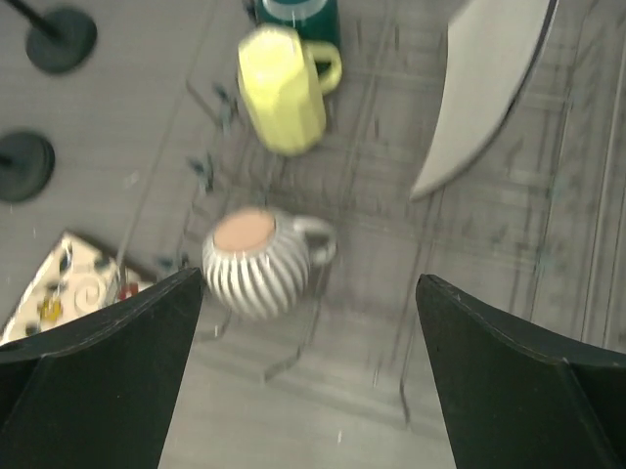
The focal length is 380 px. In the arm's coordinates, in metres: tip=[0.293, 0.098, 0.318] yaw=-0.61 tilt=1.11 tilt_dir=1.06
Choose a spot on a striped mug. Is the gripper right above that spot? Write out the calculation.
Striped mug: at (259, 258)
Going straight down, the gripper lands at: (359, 307)
Offset right in the image ≈ -0.075 m
Offset up in the image ≈ 0.036 m
Image right, in the arm's axes = (cos(yaw), sin(yaw)) = (cos(-0.61), sin(-0.61)) = (0.820, -0.573)
Image up, in the arm's axes = (-sin(yaw), cos(yaw)) = (0.573, 0.820)
Move = offset right × image right + offset up × image up = -0.075 × (0.820, -0.573) + 0.036 × (0.573, 0.820) = (-0.041, 0.072) m
Target = tip + move = (0.293, 0.098) + (-0.041, 0.072) = (0.252, 0.170) m
Distance to move = √((-0.041)² + 0.072²) = 0.083 m
Lined up (within 0.02 m)? 0.083 ≥ 0.02, so no
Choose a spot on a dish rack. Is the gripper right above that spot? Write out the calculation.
Dish rack: at (524, 232)
Going straight down, the gripper lands at: (359, 307)
Offset right in the image ≈ 0.186 m
Offset up in the image ≈ 0.083 m
Image right, in the arm's axes = (cos(yaw), sin(yaw)) = (cos(-0.61), sin(-0.61)) = (0.820, -0.573)
Image up, in the arm's axes = (-sin(yaw), cos(yaw)) = (0.573, 0.820)
Move = offset right × image right + offset up × image up = 0.186 × (0.820, -0.573) + 0.083 × (0.573, 0.820) = (0.200, -0.039) m
Target = tip + move = (0.293, 0.098) + (0.200, -0.039) = (0.493, 0.059) m
Distance to move = √(0.200² + (-0.039)²) = 0.204 m
Lined up (within 0.02 m)? 0.204 ≥ 0.02, so no
